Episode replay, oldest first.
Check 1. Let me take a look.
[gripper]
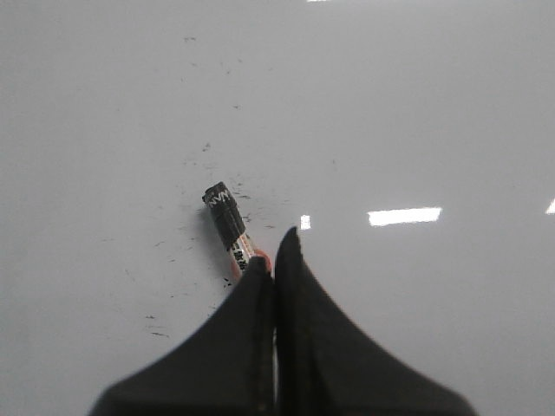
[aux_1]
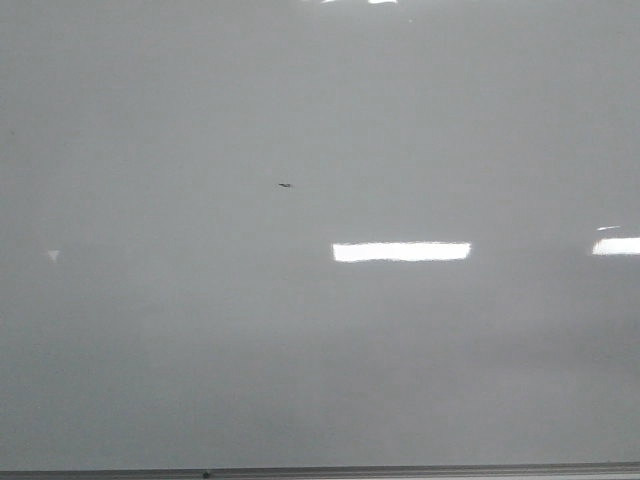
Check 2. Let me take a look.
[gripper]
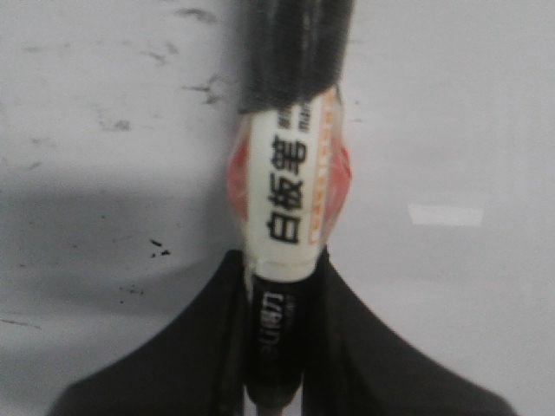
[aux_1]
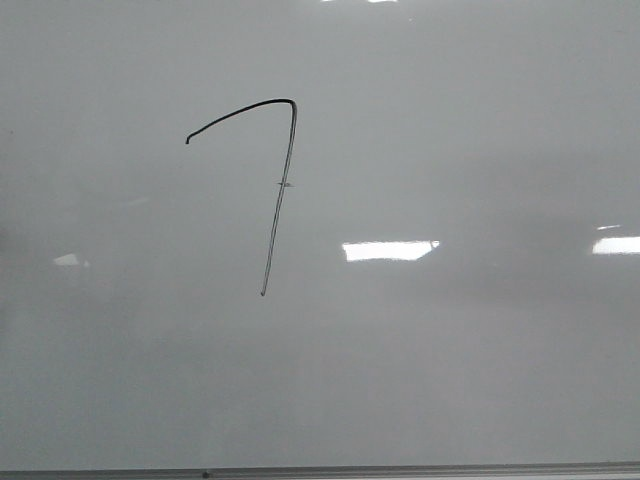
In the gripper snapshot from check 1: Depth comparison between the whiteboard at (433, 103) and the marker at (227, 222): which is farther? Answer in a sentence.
It's the whiteboard.
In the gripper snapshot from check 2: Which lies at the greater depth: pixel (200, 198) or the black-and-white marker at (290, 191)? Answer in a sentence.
Pixel (200, 198) is further away.
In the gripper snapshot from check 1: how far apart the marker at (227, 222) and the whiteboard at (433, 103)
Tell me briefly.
Around 193 mm.
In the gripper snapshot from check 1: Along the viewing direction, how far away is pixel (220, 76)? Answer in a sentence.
Its depth is about 350 mm.
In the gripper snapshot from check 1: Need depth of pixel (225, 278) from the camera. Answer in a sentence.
It's 325 mm away.
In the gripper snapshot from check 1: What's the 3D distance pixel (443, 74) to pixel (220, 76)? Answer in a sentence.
The distance is about 183 mm.
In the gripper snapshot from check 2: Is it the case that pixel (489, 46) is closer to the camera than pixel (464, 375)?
Yep
